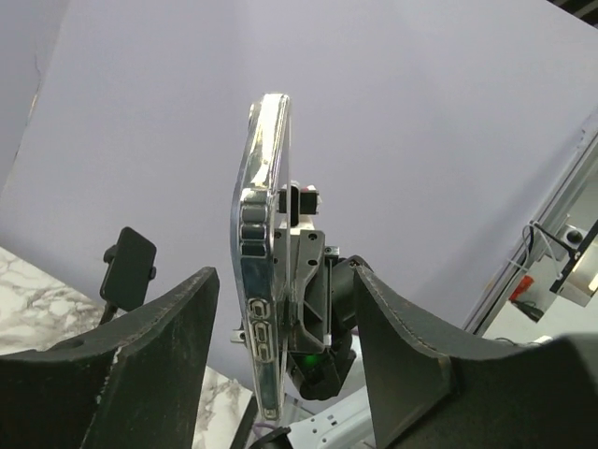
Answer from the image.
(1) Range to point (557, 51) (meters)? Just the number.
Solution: 0.653
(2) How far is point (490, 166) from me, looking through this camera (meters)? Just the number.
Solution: 0.700
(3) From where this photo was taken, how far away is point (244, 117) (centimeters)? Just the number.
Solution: 74.2
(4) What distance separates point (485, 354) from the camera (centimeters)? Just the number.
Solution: 6.4
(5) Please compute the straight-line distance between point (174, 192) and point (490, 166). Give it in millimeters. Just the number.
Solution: 645
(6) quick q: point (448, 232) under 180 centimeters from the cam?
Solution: yes
